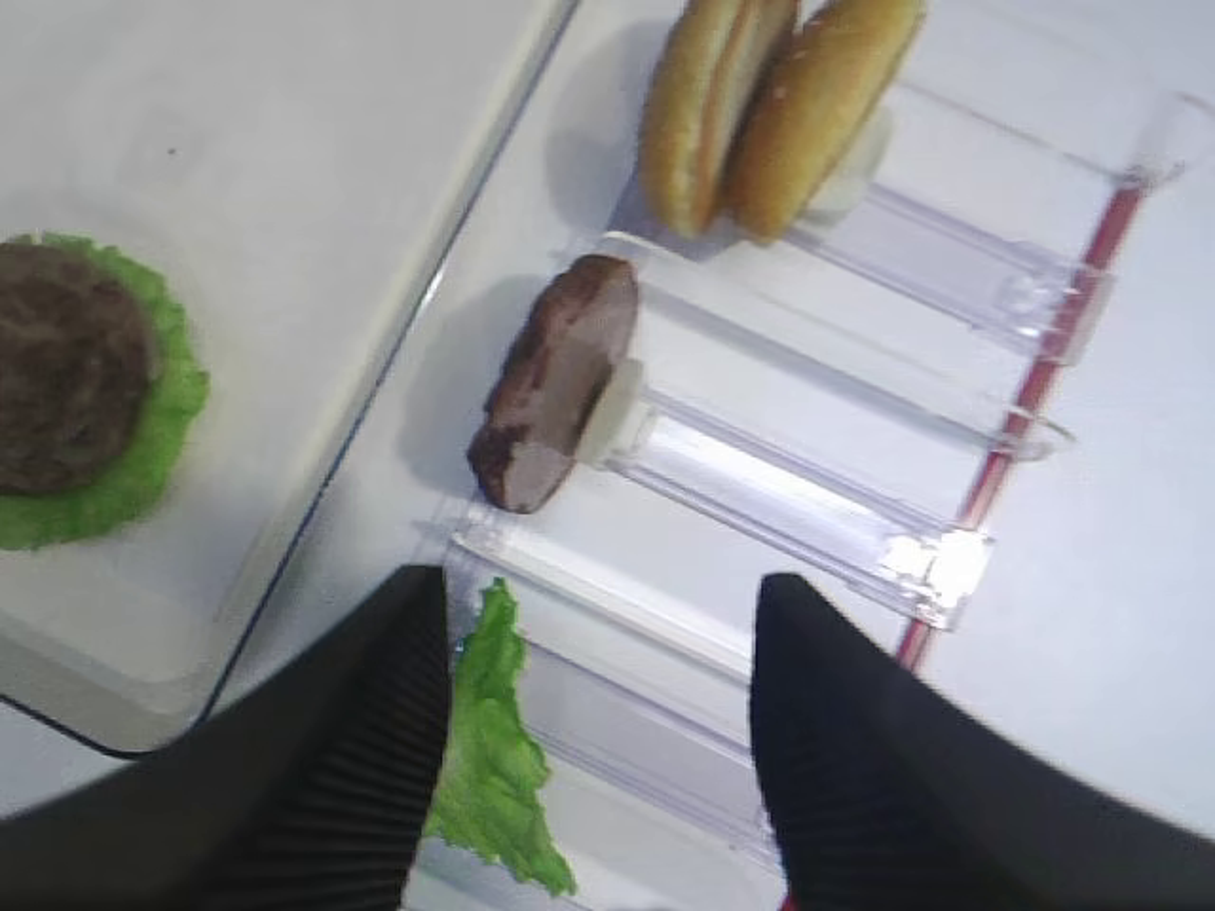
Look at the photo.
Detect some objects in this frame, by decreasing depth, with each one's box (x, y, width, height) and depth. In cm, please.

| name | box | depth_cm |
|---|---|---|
| white tray | [0, 0, 566, 753] | 36.9 |
| green lettuce leaf | [0, 233, 209, 317] | 34.1 |
| brown burger patty | [0, 243, 154, 252] | 32.5 |
| green lettuce leaf | [425, 579, 152, 317] | 27.8 |
| bread bun | [638, 0, 159, 237] | 27.3 |
| bread bun | [725, 0, 200, 243] | 27.2 |

